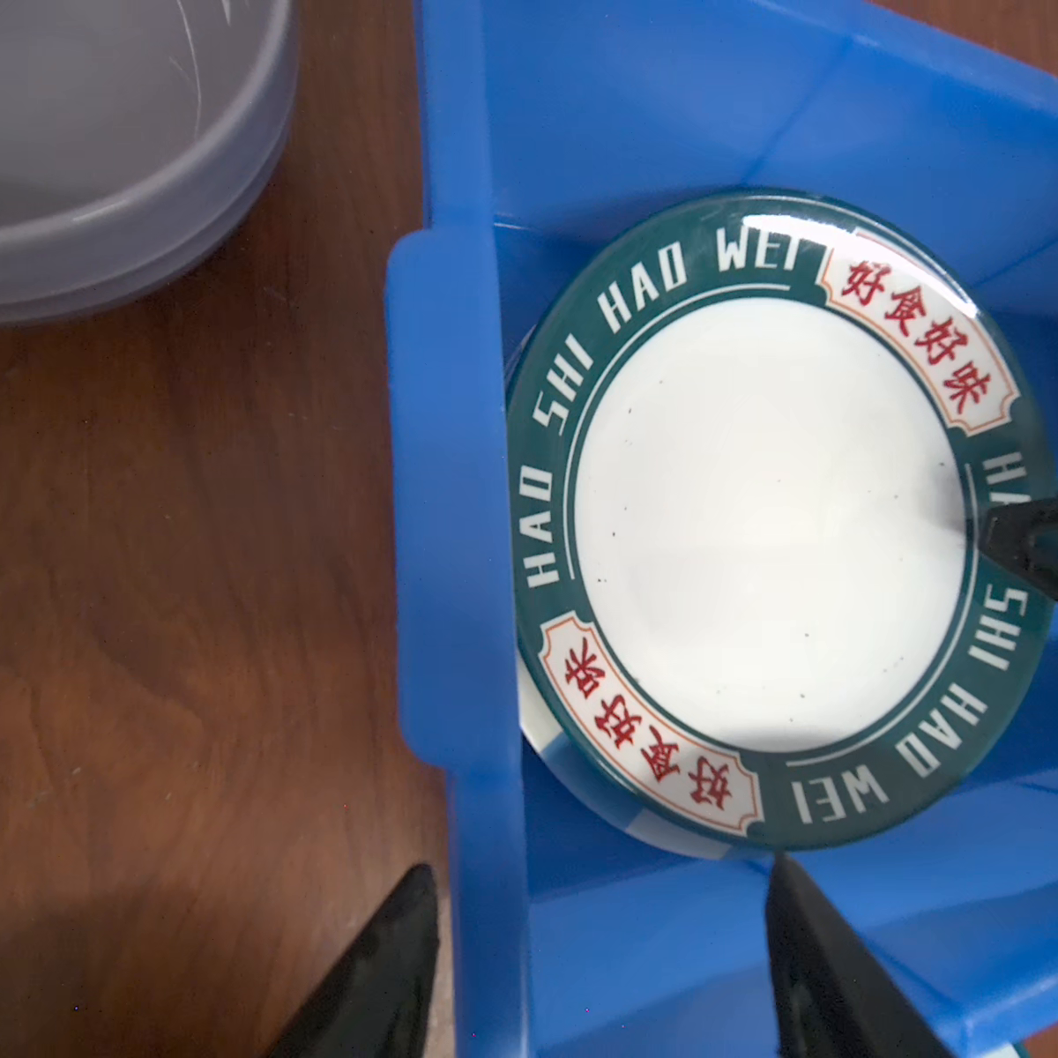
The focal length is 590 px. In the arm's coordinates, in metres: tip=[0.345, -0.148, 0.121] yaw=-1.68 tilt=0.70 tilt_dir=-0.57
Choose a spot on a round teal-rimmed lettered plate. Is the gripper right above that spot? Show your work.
Round teal-rimmed lettered plate: at (776, 420)
Going straight down, the gripper lands at: (484, 767)
Gap right in the picture ≈ 0.093 m
Gap up in the picture ≈ 0.109 m
Picture right, in the arm's axes = (cos(yaw), sin(yaw)) = (cos(-1.68), sin(-1.68)) = (-0.109, -0.994)
Picture up, in the arm's axes = (-sin(yaw), cos(yaw)) = (0.994, -0.109)
Move = gap right * picture right + gap up * picture up = 0.093 * (-0.109, -0.994) + 0.109 * (0.994, -0.109) = (0.098, -0.104) m
New position = tip + move = (0.345, -0.148) + (0.098, -0.104) = (0.443, -0.252) m
Length of the move = sqrt(0.098^2 + (-0.104)^2) = 0.143 m
Lined up (within 0.02 m)? 0.143 >= 0.02, so no
